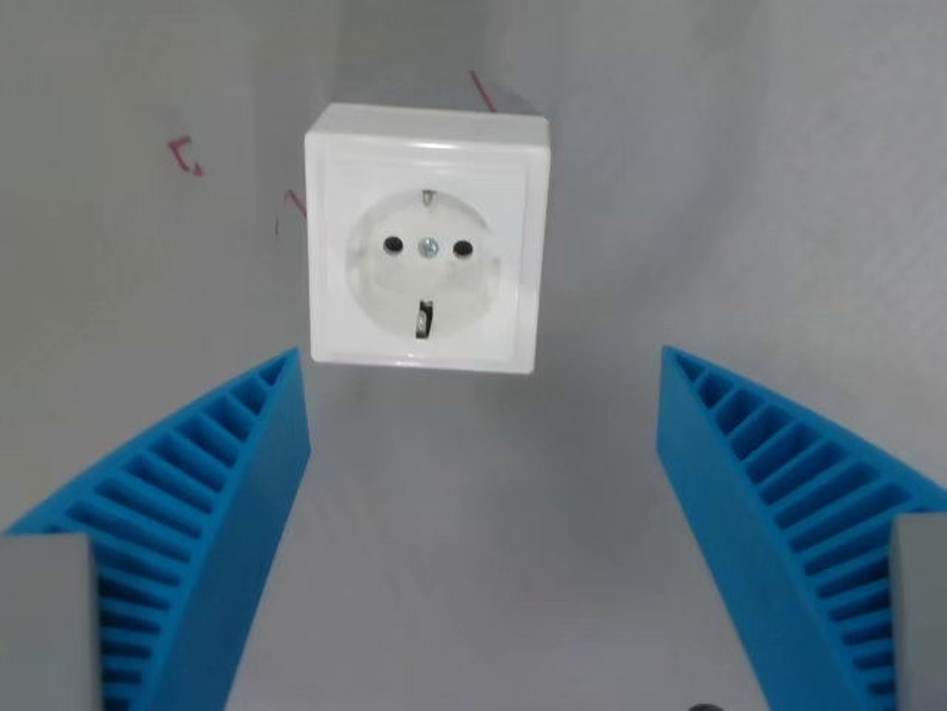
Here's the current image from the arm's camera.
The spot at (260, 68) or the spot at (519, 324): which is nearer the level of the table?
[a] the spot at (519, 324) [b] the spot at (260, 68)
b
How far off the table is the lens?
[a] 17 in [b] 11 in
b
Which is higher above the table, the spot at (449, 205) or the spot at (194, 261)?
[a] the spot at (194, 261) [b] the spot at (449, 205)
b
